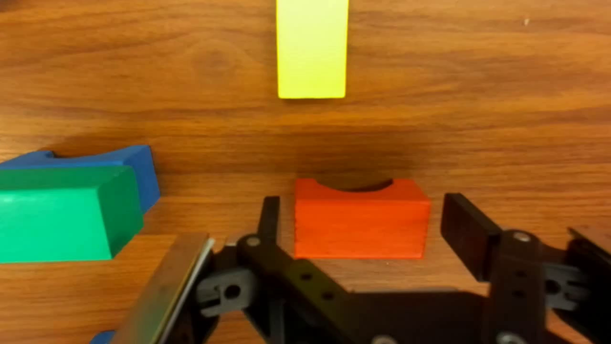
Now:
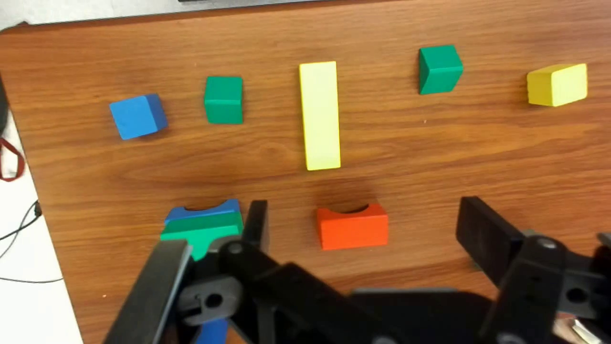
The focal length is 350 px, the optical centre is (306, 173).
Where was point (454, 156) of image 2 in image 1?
[571, 102]
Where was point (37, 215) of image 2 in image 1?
hidden
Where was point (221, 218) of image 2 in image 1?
[85, 173]
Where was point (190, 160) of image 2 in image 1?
[60, 61]
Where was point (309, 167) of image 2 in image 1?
[282, 94]
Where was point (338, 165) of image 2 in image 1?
[340, 96]
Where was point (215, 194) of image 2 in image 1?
[111, 133]
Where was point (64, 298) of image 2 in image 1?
hidden
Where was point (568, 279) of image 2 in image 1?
on the gripper
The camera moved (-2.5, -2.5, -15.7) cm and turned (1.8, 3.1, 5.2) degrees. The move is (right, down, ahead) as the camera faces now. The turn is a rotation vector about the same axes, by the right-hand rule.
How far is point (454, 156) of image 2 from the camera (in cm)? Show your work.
Match in image 1: (571, 102)
Lens distortion: small
With the camera's turn undone = (571, 102) rotated by (-1.8, -3.1, -5.2) degrees = (534, 94)
Disparity in x = 534 - 454 = 80 px
Pixels from centre = 534 - 306 = 228 px
Depth = (focal length · move right - pixels from centre · move ahead) / disparity = (350 · (-2.5) - 228 · (-15.7)) / 80 = (-875 - (-3579.6)) / 80 = 2704.6 / 80 = 33.8 cm
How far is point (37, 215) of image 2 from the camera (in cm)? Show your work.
Match in image 1: hidden, so can't triangulate
Depth ≈ 111.5 cm
